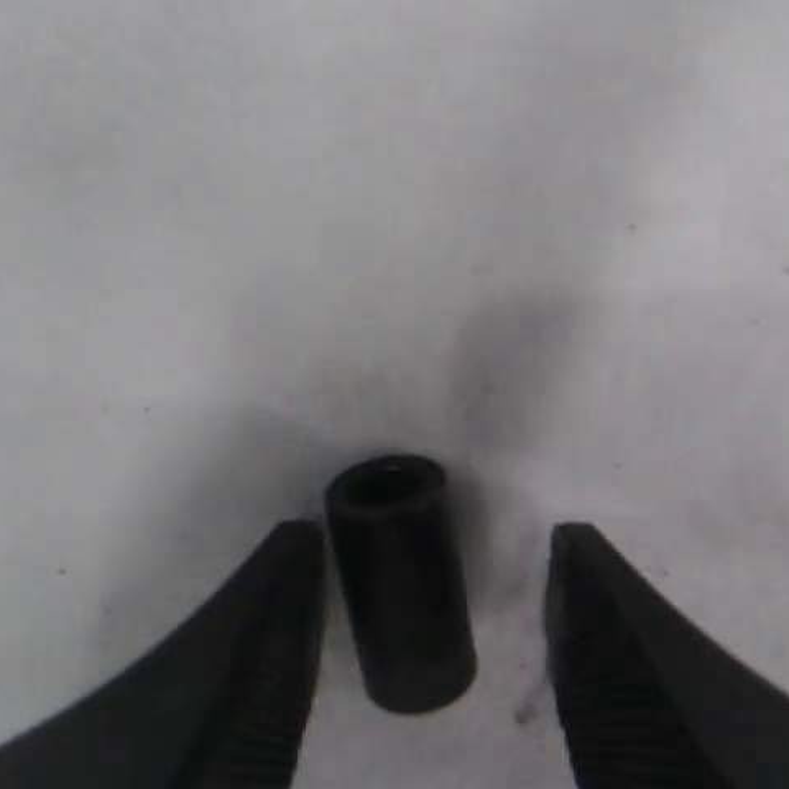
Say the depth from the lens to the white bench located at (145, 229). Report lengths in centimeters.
11.2 cm

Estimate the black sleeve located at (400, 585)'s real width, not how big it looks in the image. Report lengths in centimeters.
1.8 cm

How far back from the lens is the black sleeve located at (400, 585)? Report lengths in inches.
4.4 in

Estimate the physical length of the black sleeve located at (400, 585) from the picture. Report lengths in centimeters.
3.8 cm

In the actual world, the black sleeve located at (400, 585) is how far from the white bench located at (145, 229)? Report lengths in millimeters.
61 mm

